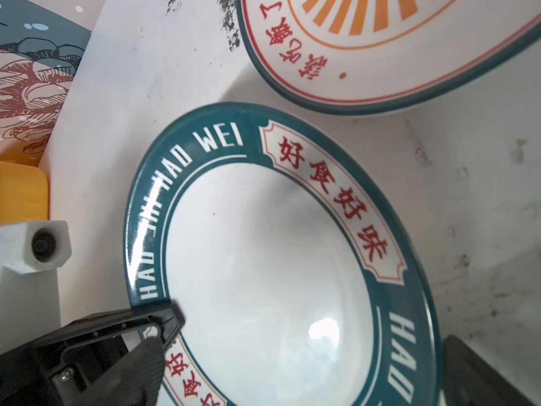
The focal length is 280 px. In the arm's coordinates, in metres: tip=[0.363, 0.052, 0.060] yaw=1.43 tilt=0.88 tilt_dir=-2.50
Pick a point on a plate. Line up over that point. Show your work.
Plate: pixel (268, 238)
Where the gripper would land: (348, 323)
Offset right in the image ≈ -0.042 m
Offset up in the image ≈ 0.032 m
Image right, in the arm's axes = (cos(yaw), sin(yaw)) = (cos(1.43), sin(1.43)) = (0.140, 0.990)
Image up, in the arm's axes = (-sin(yaw), cos(yaw)) = (-0.990, 0.140)
Move = offset right * image right + offset up * image up = -0.042 * (0.140, 0.990) + 0.032 * (-0.990, 0.140) = (-0.038, -0.037) m
Goal = tip + move = (0.363, 0.052) + (-0.038, -0.037) = (0.325, 0.015) m
Length of the move = sqrt((-0.038)^2 + (-0.037)^2) = 0.053 m
Lined up already (within 0.02 m)? 0.053 >= 0.02, so no
